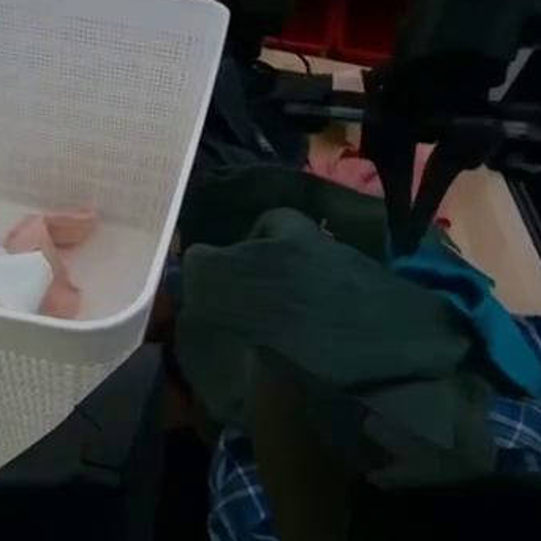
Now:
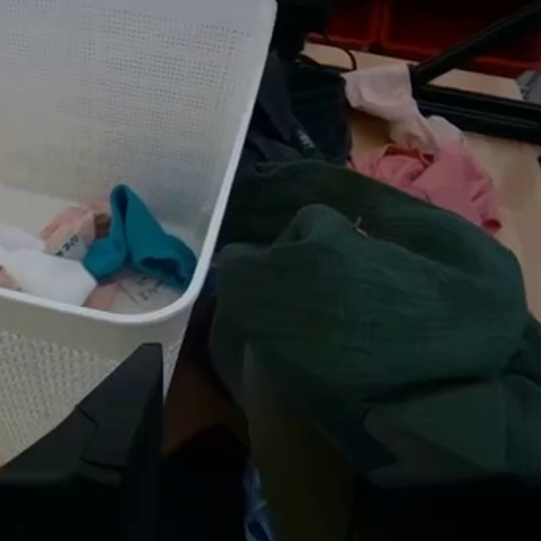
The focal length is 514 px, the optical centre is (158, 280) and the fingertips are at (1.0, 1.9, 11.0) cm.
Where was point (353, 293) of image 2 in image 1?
[318, 292]
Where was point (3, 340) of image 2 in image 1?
out of view
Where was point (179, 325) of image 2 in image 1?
[135, 329]
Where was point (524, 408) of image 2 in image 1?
[471, 401]
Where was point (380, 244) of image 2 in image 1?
[343, 244]
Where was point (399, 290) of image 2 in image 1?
[360, 290]
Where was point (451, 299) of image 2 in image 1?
[402, 297]
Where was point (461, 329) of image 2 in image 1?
[411, 326]
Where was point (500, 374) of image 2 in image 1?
[449, 368]
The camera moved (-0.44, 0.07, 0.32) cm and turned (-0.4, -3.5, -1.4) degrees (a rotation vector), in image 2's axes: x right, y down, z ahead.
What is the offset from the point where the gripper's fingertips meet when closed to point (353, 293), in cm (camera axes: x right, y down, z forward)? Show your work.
Same point in image 1: (318, 292)
Lens distortion: small
Corrected for the turn = (318, 292) rotated by (0.4, 3.5, 1.4) degrees = (353, 293)
Disparity in x = 353 − 353 = 0 px, too small to triangulate
Depth by eye ≈ 20.8 cm
Right of the camera = (x − centre x) × depth ÷ focal length = (353 − 158) × 20.8 ÷ 514 = 7.9 cm
Down from the camera = (y − centre y) × depth ÷ focal length = (293 − 280) × 20.8 ÷ 514 = 0.5 cm
From the fingertips = (right, down, depth) − fingertips = (7.9, 0.5, 20.8) − (1.0, 1.9, 11.0) = (6.9, -1.4, 9.8) cm
If I closed now, would that point be between the fingertips? no
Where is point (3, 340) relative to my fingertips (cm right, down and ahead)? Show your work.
Same point in image 1: out of view, so can't triangulate
Depth by eye ≈ 18.0 cm
Right of the camera = (x − centre x) × depth ÷ focal length = (3 − 158) × 18.0 ÷ 514 = -5.4 cm
Down from the camera = (y − centre y) × depth ÷ focal length = (340 − 280) × 18.0 ÷ 514 = 2.1 cm
From the fingertips = (right, down, depth) − fingertips = (-5.4, 2.1, 18.0) − (1.0, 1.9, 11.0) = (-6.4, 0.2, 7.0) cm
If I closed now, would that point be between the fingertips? no
